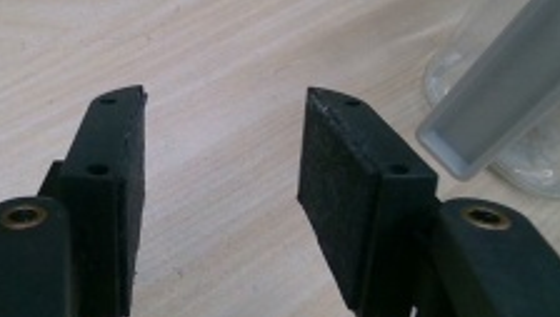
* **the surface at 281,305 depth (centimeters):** 16
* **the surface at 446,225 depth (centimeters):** 8
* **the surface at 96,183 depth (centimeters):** 7
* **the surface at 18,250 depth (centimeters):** 6
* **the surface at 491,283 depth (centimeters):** 7
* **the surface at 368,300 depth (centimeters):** 9
